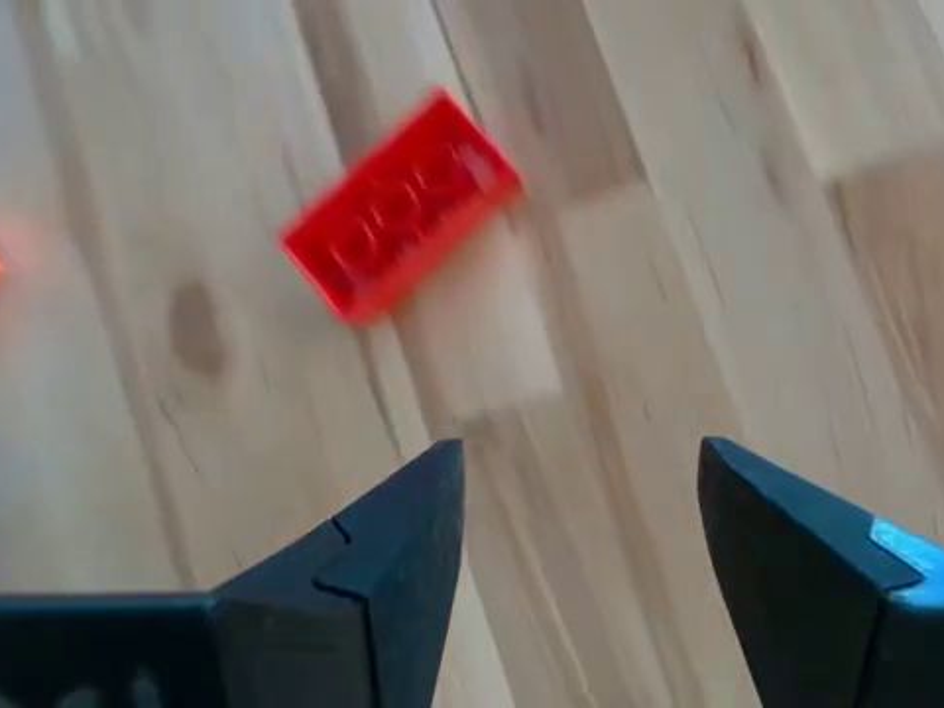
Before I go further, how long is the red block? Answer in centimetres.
6.2 cm

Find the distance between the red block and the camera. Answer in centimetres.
17.7 cm

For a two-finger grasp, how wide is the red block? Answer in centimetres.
3.4 cm

